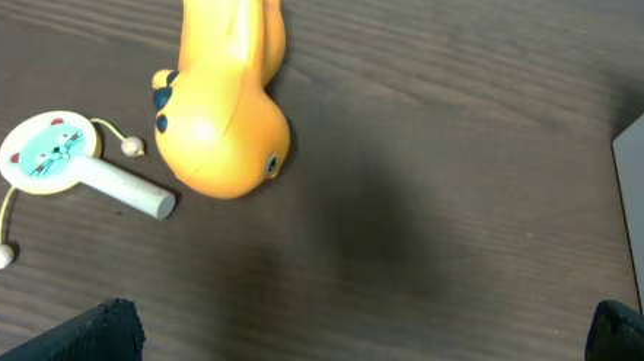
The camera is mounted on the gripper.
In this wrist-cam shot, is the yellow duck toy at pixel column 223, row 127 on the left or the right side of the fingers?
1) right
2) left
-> 2
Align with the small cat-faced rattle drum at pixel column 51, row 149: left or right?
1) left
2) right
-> 1
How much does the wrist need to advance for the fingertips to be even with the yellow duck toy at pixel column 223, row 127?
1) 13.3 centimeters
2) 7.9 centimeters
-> 1
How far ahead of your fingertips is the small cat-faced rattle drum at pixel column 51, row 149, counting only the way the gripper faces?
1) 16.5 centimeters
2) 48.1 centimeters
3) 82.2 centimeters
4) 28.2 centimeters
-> 1
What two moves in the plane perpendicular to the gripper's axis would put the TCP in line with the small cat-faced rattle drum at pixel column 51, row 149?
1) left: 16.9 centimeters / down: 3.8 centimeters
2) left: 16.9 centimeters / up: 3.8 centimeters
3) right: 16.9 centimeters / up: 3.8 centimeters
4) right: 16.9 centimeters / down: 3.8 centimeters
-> 1
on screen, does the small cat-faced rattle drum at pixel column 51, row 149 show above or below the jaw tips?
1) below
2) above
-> 2
